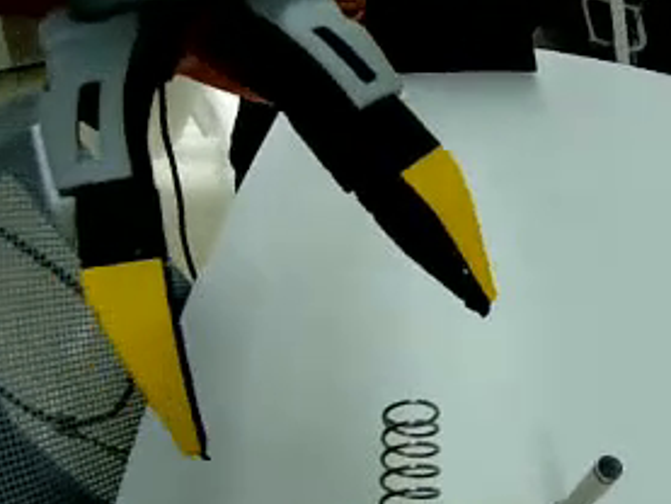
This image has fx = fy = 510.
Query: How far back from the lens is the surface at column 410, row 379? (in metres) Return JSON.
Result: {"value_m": 0.268}
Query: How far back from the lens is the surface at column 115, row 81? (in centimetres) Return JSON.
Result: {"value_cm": 12.8}
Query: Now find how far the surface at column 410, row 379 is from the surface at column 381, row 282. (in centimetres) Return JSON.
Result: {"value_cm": 7.6}
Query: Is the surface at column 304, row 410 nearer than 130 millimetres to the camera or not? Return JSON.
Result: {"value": false}
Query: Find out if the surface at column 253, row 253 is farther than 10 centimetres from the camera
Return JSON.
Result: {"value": true}
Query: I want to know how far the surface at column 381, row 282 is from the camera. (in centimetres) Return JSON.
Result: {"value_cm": 32.4}
